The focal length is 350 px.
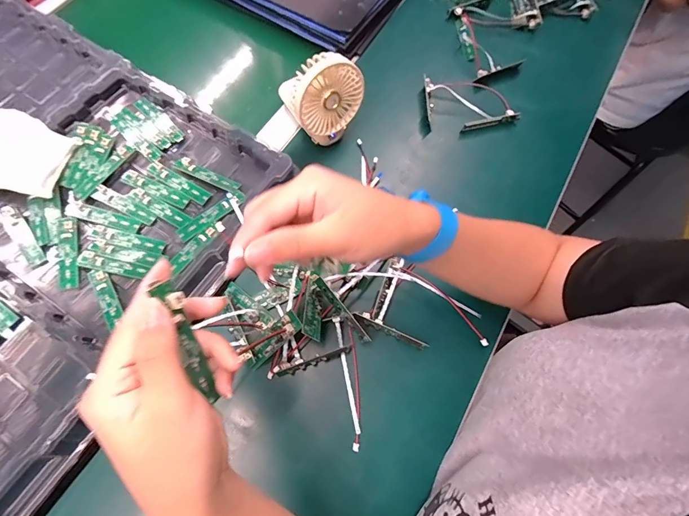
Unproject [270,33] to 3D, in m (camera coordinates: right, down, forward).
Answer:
(-0.110, -0.337, 0.528)

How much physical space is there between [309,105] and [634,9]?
66.9 cm

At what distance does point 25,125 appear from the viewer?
41.9 cm

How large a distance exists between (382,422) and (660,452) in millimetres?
236

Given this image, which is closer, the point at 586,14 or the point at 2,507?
the point at 2,507

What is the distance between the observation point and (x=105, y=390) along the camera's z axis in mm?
172

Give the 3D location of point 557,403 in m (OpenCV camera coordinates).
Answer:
(0.144, 0.098, 0.237)

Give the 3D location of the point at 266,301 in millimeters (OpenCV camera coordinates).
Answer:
(-87, 48, 393)

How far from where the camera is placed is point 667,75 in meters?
0.732

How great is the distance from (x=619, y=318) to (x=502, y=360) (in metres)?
0.091

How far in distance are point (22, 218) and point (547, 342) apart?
0.536 metres

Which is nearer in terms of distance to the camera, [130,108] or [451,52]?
[130,108]

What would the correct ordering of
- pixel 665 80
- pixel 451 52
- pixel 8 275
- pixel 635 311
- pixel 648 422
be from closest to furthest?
pixel 648 422 → pixel 635 311 → pixel 8 275 → pixel 451 52 → pixel 665 80

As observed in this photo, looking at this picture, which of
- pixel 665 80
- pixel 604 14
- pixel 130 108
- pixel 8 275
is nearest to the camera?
pixel 8 275

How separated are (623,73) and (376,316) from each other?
0.820 metres

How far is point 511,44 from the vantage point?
55.2 cm

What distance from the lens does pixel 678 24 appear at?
0.629m

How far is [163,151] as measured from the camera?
16.70 inches

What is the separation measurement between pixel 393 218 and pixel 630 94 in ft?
2.904

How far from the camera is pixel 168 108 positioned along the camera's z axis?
17.36 inches

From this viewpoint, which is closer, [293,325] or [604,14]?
[293,325]

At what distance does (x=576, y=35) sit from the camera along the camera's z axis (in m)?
0.580

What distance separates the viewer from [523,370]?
0.271 metres
